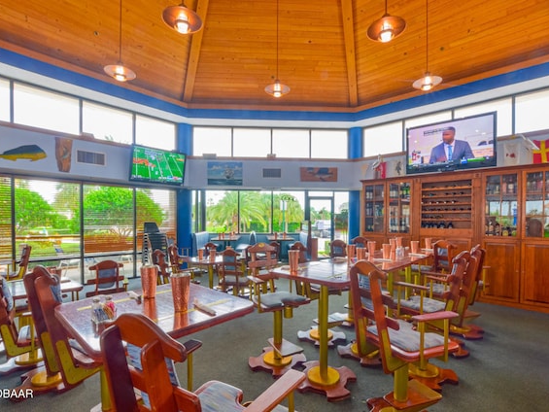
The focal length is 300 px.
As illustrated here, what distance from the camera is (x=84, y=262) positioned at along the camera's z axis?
20.8 ft

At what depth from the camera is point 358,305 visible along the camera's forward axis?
84.0 inches

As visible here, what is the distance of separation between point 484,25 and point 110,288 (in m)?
7.69

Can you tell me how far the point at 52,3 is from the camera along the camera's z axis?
4864mm

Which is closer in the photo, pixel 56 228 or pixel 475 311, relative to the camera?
pixel 475 311

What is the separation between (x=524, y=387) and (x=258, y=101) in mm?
7225

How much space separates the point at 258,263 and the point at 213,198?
566 cm

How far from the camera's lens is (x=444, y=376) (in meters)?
2.85

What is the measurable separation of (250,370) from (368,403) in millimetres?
1134

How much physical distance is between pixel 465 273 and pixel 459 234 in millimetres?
3603

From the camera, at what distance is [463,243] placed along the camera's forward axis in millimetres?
5813

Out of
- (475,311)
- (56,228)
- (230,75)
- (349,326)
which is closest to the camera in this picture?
(349,326)

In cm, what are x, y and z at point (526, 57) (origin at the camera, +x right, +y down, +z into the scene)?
(461, -272, 564)

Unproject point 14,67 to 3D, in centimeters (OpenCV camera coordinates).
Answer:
(-448, -238, 500)

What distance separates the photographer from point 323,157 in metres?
8.40

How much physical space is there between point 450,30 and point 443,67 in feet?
2.49

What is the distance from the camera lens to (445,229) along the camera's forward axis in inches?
238

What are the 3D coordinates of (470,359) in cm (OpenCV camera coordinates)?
(210, 164, 327)

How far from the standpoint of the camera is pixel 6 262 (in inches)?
204

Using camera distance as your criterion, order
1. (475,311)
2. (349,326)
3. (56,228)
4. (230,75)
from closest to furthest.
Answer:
1. (349,326)
2. (475,311)
3. (56,228)
4. (230,75)

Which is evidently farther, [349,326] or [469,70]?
[469,70]

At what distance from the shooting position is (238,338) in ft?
12.4

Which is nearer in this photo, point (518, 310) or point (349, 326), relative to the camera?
point (349, 326)
